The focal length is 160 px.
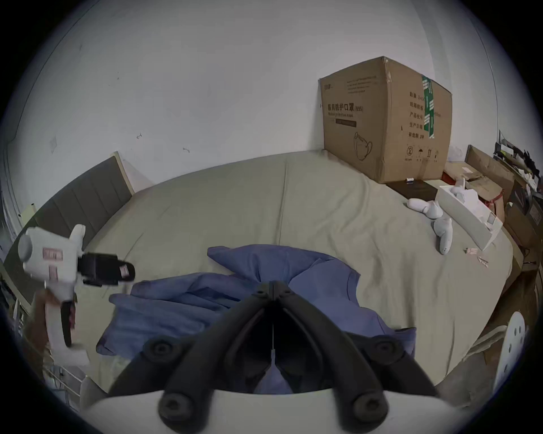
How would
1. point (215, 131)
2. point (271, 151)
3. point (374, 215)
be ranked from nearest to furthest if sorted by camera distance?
1. point (374, 215)
2. point (215, 131)
3. point (271, 151)

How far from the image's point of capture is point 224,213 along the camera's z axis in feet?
1.583

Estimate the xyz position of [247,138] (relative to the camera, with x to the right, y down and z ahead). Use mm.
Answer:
(-151, -497, 927)

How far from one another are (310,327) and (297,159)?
0.875 metres

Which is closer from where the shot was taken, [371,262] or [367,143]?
[371,262]

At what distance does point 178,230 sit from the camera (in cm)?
44.1

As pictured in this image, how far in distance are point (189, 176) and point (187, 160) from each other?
5.44 inches

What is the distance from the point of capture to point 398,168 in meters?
0.491

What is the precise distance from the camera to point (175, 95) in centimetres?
68.9

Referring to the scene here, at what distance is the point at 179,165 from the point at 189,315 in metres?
1.044

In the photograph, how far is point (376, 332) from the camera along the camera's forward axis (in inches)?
5.86

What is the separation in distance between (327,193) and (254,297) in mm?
469

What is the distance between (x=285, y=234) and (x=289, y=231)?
14 mm

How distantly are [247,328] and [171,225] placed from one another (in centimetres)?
52.4

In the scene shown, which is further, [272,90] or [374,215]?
[272,90]

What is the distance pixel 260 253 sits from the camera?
0.290m

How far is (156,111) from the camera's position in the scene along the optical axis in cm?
71.6

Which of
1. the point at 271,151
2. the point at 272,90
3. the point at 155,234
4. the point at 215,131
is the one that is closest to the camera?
the point at 155,234

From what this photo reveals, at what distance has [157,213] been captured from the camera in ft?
1.853

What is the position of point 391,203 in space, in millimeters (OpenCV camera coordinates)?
(371, -43, 408)

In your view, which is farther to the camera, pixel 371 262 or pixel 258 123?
pixel 258 123

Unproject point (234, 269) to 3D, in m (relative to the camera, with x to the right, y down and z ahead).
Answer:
(-0.071, 0.100, 0.290)

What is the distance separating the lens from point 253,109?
0.828m
